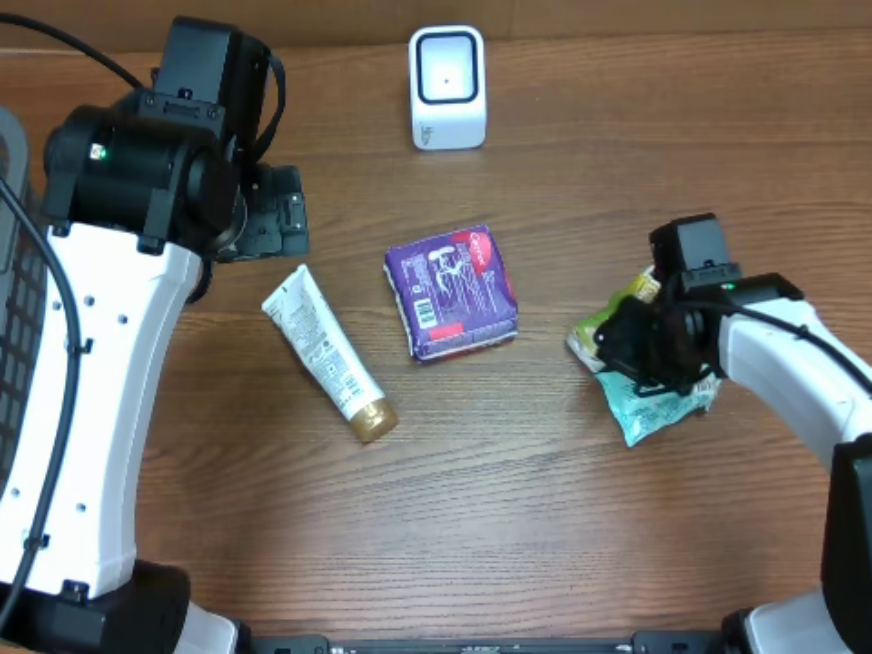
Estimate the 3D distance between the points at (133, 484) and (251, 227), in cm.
22.1
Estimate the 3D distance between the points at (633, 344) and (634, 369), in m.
0.025
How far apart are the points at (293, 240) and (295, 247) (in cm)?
0.6
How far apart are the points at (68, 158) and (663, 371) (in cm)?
57.1
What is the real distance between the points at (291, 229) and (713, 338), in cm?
32.9
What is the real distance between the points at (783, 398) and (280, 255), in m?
0.360
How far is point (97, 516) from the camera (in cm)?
39.9
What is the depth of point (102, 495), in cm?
40.2
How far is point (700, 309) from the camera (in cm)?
64.7
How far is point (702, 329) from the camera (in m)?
0.642
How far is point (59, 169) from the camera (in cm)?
40.8
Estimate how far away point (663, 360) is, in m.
0.762
